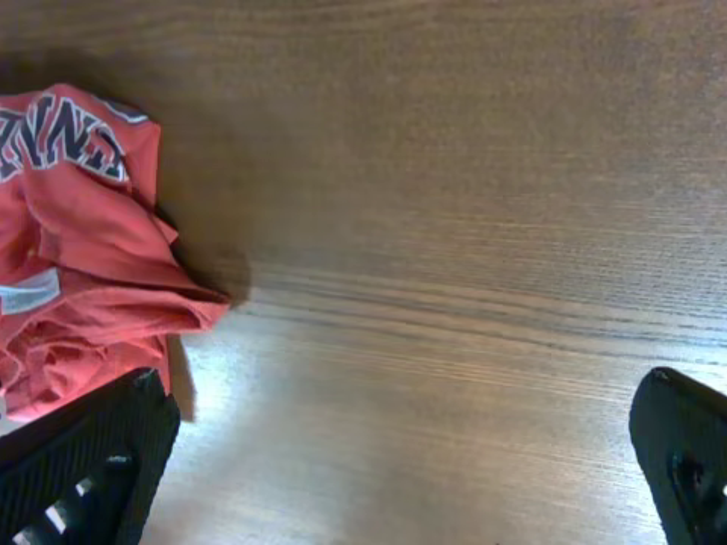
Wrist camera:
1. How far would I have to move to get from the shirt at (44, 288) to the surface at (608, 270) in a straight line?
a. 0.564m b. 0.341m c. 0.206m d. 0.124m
b
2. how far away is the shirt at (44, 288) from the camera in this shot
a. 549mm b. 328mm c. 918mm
b
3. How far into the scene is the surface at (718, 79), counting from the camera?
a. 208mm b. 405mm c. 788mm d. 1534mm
a
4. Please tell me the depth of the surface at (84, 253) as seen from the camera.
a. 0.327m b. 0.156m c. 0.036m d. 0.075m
a
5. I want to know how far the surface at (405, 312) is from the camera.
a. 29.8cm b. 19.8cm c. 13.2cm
a
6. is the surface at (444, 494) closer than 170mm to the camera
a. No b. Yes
a
